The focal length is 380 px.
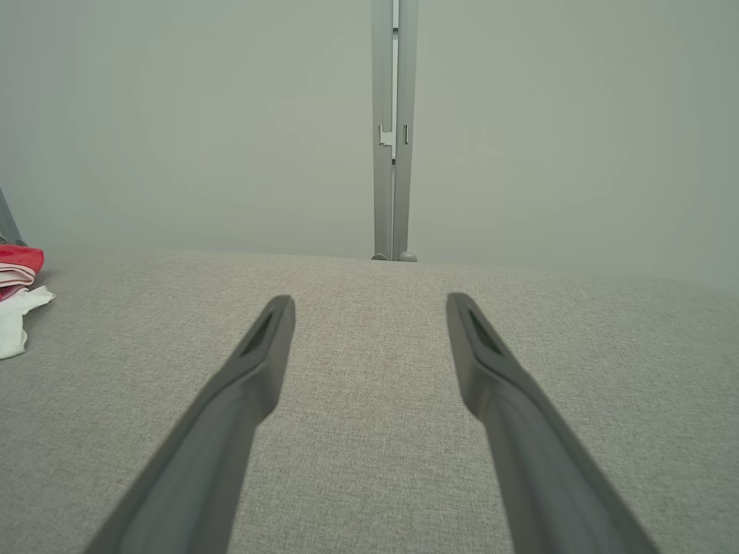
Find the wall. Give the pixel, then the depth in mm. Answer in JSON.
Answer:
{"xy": [172, 115], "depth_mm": 680}

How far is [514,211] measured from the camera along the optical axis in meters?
0.642

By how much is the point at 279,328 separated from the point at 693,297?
1.628 feet

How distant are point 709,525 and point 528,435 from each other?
23.3 cm

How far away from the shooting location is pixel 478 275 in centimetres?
45.6

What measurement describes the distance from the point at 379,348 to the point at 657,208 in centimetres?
54.9

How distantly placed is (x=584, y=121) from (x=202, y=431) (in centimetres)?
66.2

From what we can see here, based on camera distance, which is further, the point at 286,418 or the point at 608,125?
the point at 608,125

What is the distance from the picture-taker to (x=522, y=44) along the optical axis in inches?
21.24

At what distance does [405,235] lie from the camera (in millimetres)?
695

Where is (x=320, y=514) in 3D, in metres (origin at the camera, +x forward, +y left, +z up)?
(0.207, 0.027, -0.131)

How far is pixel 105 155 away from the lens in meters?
0.747

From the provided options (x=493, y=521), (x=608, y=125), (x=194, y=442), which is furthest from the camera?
(x=608, y=125)

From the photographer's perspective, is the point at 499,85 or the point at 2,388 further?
the point at 499,85

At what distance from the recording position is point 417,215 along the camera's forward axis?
2.215ft

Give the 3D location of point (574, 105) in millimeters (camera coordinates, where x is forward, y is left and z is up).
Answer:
(560, -301, 253)

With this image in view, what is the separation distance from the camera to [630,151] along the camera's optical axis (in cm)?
57.3

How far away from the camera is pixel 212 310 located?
37.6cm
